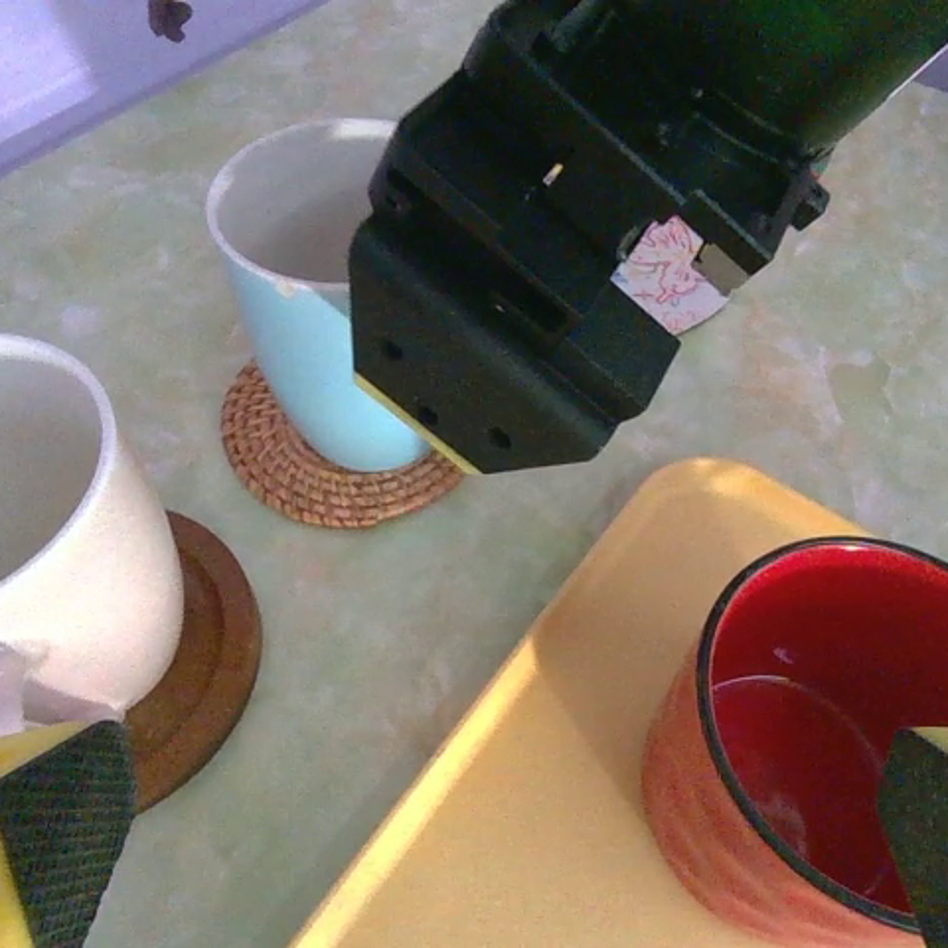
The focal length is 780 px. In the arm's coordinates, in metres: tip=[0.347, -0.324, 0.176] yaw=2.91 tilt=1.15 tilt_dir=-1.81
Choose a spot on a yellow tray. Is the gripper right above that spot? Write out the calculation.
Yellow tray: pixel (518, 844)
Going straight down, the gripper lands at: (485, 901)
Offset right in the image ≈ 0.009 m
Offset up in the image ≈ 0.015 m
Image right, in the arm's axes = (cos(yaw), sin(yaw)) = (cos(2.91), sin(2.91)) = (-0.973, 0.230)
Image up, in the arm's axes = (-sin(yaw), cos(yaw)) = (-0.230, -0.973)
Move = offset right · image right + offset up · image up = 0.009 · (-0.973, 0.230) + 0.015 · (-0.230, -0.973) = (-0.012, -0.013) m
Goal = tip + move = (0.347, -0.324) + (-0.012, -0.013) = (0.335, -0.337) m
Length of the move = √((-0.012)² + (-0.013)²) = 0.018 m
Lined up (within 0.02 m)? 0.018 < 0.02, so yes
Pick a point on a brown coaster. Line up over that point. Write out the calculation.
Brown coaster: pixel (307, 488)
Going straight down, the gripper lands at: (485, 901)
Offset right in the image ≈ -0.072 m
Offset up in the image ≈ 0.137 m
Image right, in the arm's axes = (cos(yaw), sin(yaw)) = (cos(2.91), sin(2.91)) = (-0.973, 0.230)
Image up, in the arm's axes = (-sin(yaw), cos(yaw)) = (-0.230, -0.973)
Move = offset right · image right + offset up · image up = -0.072 · (-0.973, 0.230) + 0.137 · (-0.230, -0.973) = (0.039, -0.150) m
Goal = tip + move = (0.347, -0.324) + (0.039, -0.150) = (0.386, -0.474) m
Length of the move = √(0.039² + (-0.150)²) = 0.155 m
Lined up before moving (within 0.02 m)? 0.155 ≥ 0.02, so no
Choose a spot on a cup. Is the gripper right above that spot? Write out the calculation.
Cup: pixel (289, 202)
Going straight down, the gripper lands at: (485, 901)
Offset right in the image ≈ -0.072 m
Offset up in the image ≈ 0.191 m
Image right, in the arm's axes = (cos(yaw), sin(yaw)) = (cos(2.91), sin(2.91)) = (-0.973, 0.230)
Image up, in the arm's axes = (-sin(yaw), cos(yaw)) = (-0.230, -0.973)
Move = offset right · image right + offset up · image up = -0.072 · (-0.973, 0.230) + 0.191 · (-0.230, -0.973) = (0.026, -0.202) m
Goal = tip + move = (0.347, -0.324) + (0.026, -0.202) = (0.373, -0.526) m
Length of the move = √(0.026² + (-0.202)²) = 0.204 m
Lined up (within 0.02 m)? 0.204 ≥ 0.02, so no
